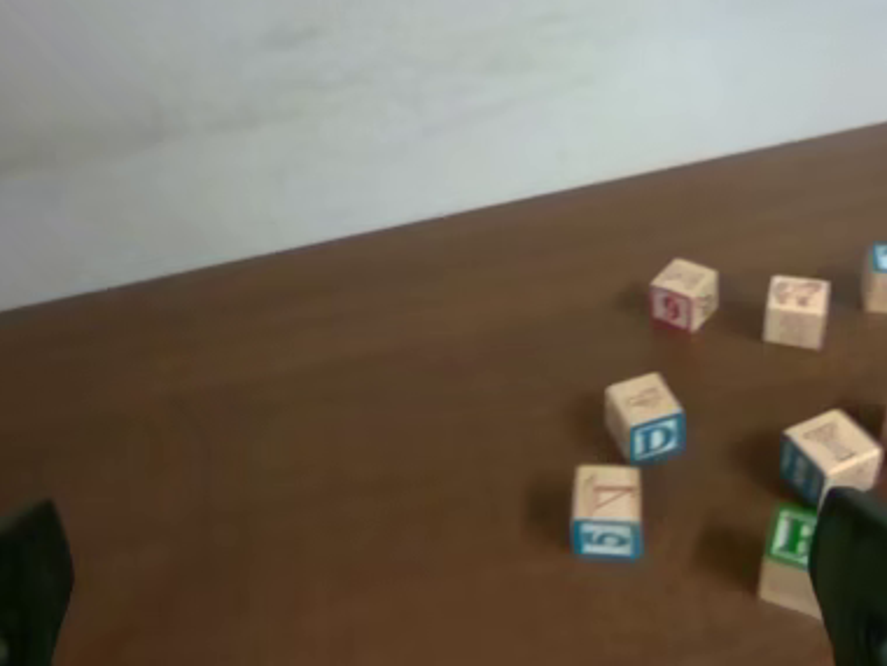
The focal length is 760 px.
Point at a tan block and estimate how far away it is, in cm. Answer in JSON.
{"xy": [799, 295], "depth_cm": 43.9}
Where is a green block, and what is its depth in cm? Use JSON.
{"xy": [794, 529], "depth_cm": 32.3}
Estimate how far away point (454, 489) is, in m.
0.406
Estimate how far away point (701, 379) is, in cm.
44.1
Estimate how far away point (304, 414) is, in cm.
47.1
